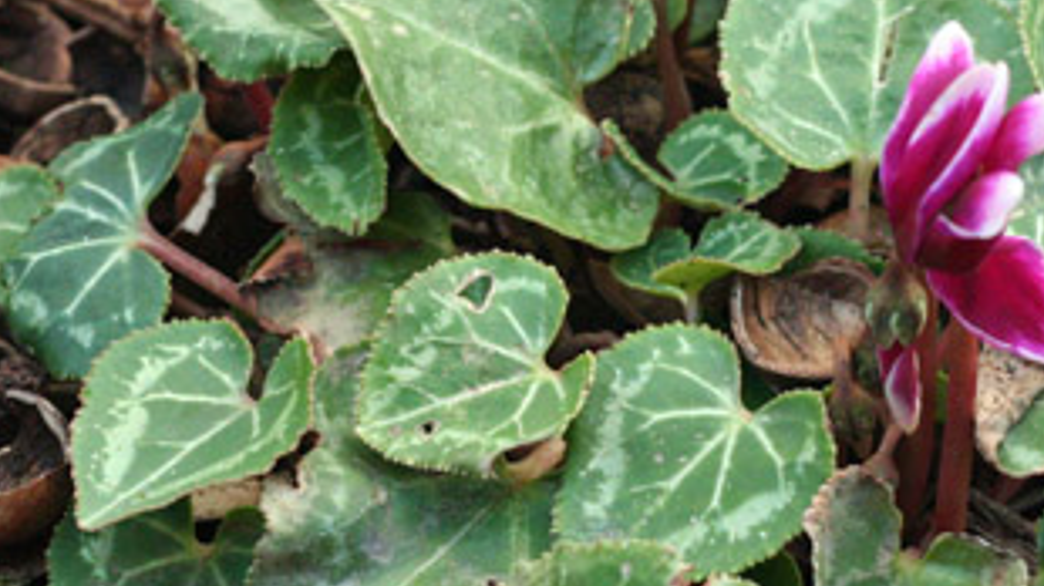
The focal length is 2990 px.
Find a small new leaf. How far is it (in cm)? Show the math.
Position in the image: (692, 452)
Opposite edges: (570, 429), (823, 479)
Size in the image = sqrt((823 - 570)**2 + (479 - 429)**2) = 258 px
Physical size ~ 2.7 cm
Distance from the camera = focal length * physical size / size in the image = 2990 * 2.7 / 258 = 31.3 cm
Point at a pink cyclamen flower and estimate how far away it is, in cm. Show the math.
Position in the image: (971, 213)
Opposite edges: (914, 426), (954, 25)
Size in the image = sqrt((954 - 914)**2 + (426 - 25)**2) = 403 px
Physical size ~ 3.8 cm
Distance from the camera = focal length * physical size / size in the image = 2990 * 3.8 / 403 = 28.2 cm
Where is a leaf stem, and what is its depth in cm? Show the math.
Position in the image: (924, 426)
Opposite edges: (907, 533), (934, 304)
Size in the image = sqrt((934 - 907)**2 + (533 - 304)**2) = 231 px
Physical size ~ 2.5 cm
Distance from the camera = focal length * physical size / size in the image = 2990 * 2.5 / 231 = 32.4 cm
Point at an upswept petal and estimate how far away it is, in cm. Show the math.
Position in the image: (924, 92)
Opposite edges: (884, 197), (961, 25)
Size in the image = sqrt((961 - 884)**2 + (197 - 25)**2) = 188 px
Physical size ~ 1.8 cm
Distance from the camera = focal length * physical size / size in the image = 2990 * 1.8 / 188 = 28.6 cm
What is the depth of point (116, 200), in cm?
34.6
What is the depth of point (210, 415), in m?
0.321
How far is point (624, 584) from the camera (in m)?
0.300
